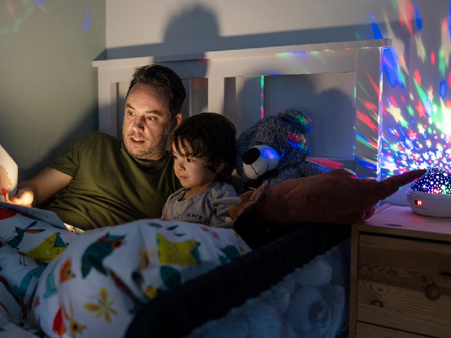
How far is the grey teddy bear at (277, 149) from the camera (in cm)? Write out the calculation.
Edges: (236, 159), (310, 130)
Physical size ≈ 24.3 cm
Size in the image = √((310 − 236)² + (159 − 130)²) = 79 px
Focal length ≈ 480 px
Depth = focal length × physical size / size in the image = 480 × 24.3 / 79 = 147.6 cm
